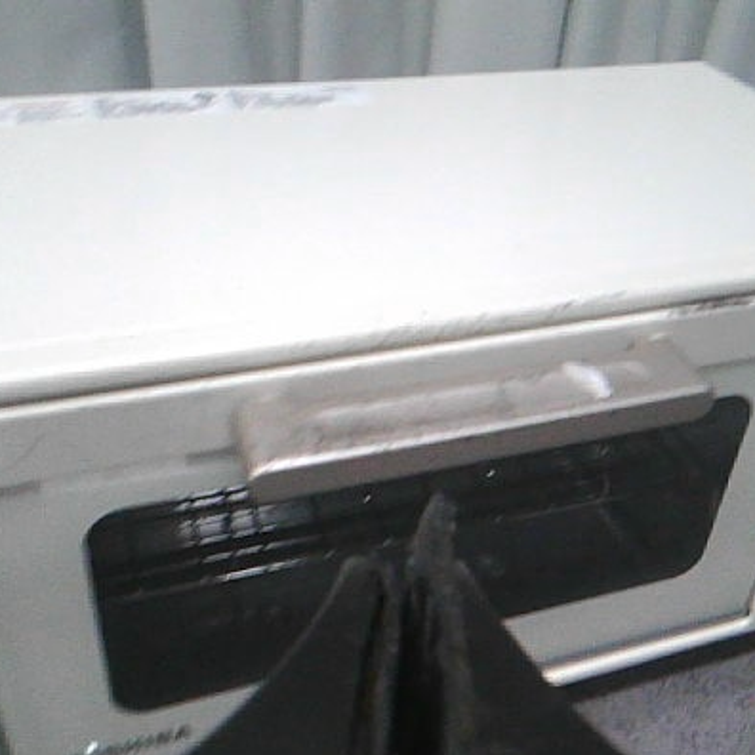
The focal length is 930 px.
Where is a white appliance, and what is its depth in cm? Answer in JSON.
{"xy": [628, 309], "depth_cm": 27.5}
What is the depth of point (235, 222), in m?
0.297
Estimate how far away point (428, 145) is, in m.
0.363
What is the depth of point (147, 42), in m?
0.553
